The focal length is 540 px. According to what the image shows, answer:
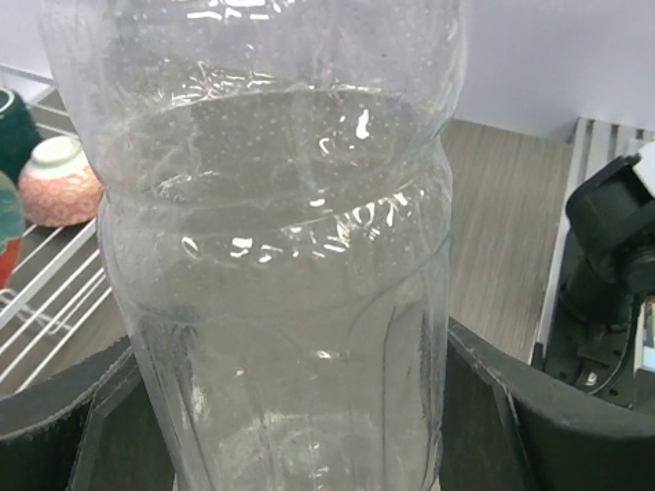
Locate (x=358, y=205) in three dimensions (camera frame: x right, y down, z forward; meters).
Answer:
(0.005, -0.007, 0.097)

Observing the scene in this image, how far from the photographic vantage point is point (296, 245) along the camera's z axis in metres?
0.09

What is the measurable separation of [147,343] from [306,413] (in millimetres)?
32

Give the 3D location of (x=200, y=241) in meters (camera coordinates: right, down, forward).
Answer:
(-0.022, -0.001, 0.092)

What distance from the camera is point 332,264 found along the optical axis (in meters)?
0.09

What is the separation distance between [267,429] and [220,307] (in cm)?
2.7

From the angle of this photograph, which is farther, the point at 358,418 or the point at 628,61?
the point at 628,61

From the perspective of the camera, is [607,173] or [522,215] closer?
[607,173]

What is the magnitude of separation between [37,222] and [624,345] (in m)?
0.58

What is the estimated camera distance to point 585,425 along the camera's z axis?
72 mm

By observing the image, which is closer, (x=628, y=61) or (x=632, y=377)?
(x=632, y=377)

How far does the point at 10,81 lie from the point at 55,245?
0.33 m

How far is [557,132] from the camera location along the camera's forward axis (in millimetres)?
734

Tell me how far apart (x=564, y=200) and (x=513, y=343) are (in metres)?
0.21

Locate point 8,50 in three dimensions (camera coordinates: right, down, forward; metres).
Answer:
(-0.433, -0.266, 0.725)

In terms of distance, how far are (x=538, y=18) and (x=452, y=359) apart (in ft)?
2.10

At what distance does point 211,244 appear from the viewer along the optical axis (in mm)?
92

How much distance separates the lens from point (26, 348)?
1.546 ft

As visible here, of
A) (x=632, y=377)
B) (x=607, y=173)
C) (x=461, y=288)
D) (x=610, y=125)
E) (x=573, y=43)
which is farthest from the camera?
(x=610, y=125)

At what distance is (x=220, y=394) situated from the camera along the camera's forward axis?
0.324 ft

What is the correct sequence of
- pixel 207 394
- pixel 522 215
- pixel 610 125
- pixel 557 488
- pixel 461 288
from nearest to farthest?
1. pixel 557 488
2. pixel 207 394
3. pixel 461 288
4. pixel 522 215
5. pixel 610 125

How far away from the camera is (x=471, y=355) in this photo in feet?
0.35

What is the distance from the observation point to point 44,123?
72.5 cm
